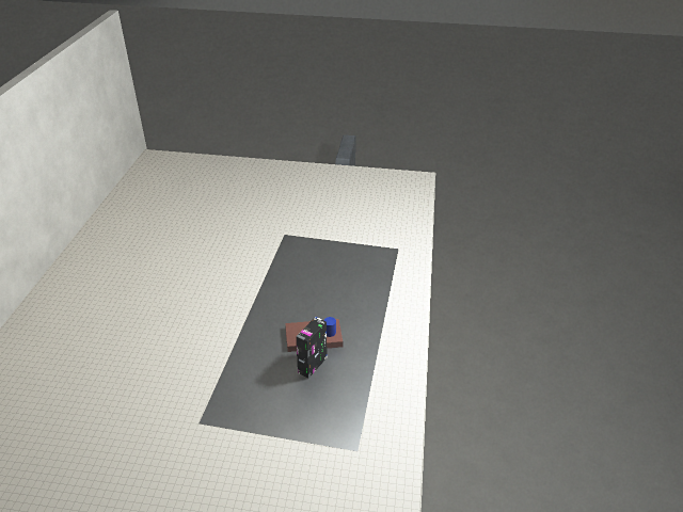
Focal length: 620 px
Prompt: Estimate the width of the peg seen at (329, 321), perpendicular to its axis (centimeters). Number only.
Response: 2.1

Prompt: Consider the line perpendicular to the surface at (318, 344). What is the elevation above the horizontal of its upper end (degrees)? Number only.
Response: 0

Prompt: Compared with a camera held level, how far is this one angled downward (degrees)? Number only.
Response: 38

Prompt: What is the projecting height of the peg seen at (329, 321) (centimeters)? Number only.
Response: 2.8

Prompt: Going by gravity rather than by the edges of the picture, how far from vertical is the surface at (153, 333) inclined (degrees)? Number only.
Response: 90

